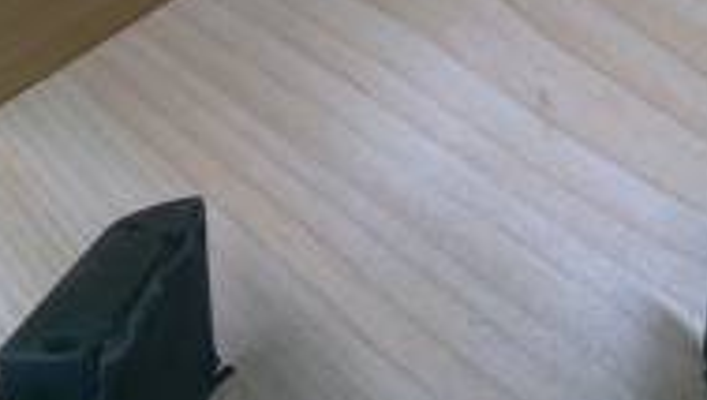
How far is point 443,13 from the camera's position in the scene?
0.137 m

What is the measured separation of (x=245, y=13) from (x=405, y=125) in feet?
0.119

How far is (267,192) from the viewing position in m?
0.121

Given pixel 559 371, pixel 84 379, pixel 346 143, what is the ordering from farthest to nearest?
pixel 346 143
pixel 559 371
pixel 84 379

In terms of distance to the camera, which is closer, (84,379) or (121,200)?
(84,379)

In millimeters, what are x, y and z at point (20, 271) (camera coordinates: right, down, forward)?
(-47, 10, 117)

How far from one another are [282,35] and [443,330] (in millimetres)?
58

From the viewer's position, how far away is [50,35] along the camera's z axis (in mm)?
130

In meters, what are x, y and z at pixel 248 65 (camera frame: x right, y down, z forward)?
(-0.017, -0.022, 0.134)

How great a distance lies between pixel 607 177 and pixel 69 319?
0.264 feet

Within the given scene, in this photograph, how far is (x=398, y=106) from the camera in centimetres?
12.8

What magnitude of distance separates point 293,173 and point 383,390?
0.036 meters

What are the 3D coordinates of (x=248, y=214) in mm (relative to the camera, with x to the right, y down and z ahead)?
(-15, 2, 119)

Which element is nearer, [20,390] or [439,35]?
[20,390]

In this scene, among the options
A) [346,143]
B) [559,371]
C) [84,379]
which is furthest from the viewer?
[346,143]

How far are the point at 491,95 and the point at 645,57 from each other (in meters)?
0.026

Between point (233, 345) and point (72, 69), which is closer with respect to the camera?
point (233, 345)

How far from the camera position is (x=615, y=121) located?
0.124 metres

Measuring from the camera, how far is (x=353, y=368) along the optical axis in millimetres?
107

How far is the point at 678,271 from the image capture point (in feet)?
0.362

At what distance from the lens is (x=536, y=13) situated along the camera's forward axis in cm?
13.6

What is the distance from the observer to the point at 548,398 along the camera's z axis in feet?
0.337

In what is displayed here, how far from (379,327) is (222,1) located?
0.216ft
